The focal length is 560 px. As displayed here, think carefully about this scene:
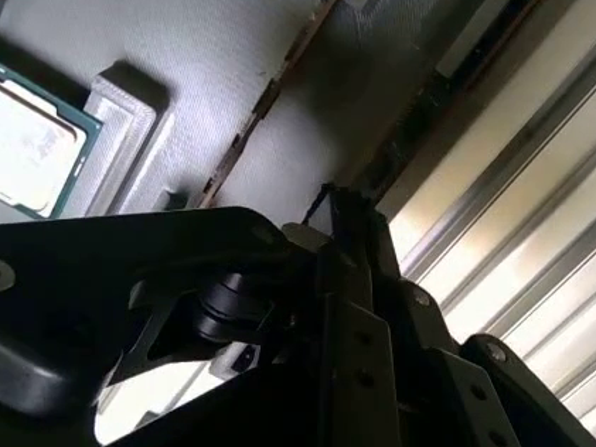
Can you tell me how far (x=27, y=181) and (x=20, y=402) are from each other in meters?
0.104

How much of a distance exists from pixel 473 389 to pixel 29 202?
13.0 centimetres

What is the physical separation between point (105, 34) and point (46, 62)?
0.061ft

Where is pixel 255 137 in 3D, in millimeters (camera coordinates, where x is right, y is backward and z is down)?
(-12, -160, -24)

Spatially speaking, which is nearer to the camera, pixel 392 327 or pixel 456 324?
pixel 392 327

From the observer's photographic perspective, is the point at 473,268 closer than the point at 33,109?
No

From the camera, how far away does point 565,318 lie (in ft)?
0.624

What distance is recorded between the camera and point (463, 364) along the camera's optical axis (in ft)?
0.310

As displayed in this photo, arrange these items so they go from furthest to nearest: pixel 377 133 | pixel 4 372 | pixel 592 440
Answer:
1. pixel 377 133
2. pixel 592 440
3. pixel 4 372

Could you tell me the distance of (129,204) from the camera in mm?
168

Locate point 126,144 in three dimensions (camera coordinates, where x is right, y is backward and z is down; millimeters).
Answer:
(-46, -155, -21)

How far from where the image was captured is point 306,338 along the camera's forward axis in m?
0.092

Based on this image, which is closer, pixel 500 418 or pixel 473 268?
pixel 500 418

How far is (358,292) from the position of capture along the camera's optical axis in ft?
0.349

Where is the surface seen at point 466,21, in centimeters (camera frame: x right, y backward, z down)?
(4.3, -14.4, -5.2)

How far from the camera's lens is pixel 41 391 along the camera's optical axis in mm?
67

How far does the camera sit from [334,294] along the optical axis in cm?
9.9

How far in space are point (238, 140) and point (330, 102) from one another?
2.8 cm

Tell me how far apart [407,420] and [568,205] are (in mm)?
115

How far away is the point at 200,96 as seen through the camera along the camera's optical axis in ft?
0.511

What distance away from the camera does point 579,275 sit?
0.598 feet

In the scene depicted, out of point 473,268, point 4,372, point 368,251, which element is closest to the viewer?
point 4,372

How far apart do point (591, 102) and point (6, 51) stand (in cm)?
16.1
